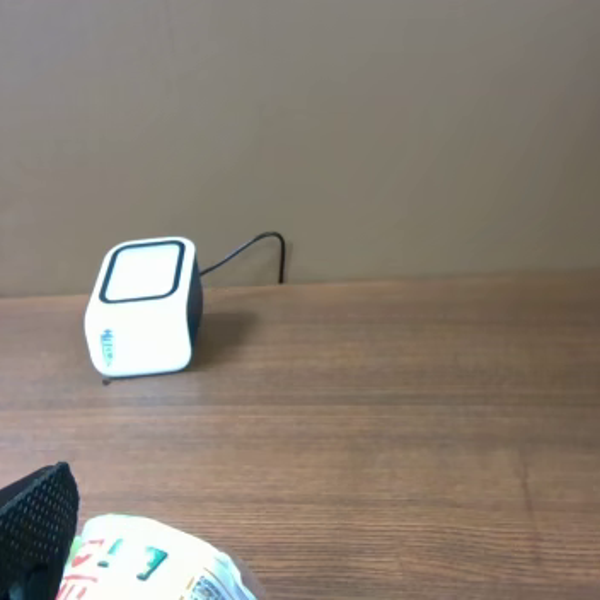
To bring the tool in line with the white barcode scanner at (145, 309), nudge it left.
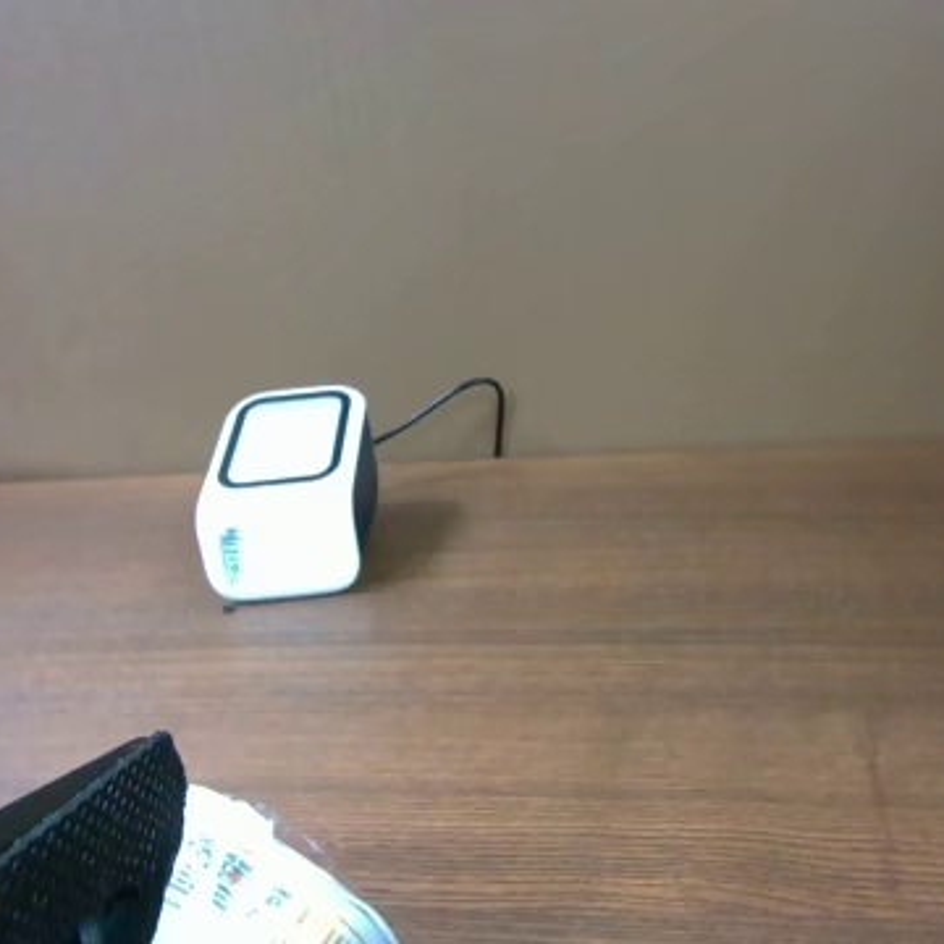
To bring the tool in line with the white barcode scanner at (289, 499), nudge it left.
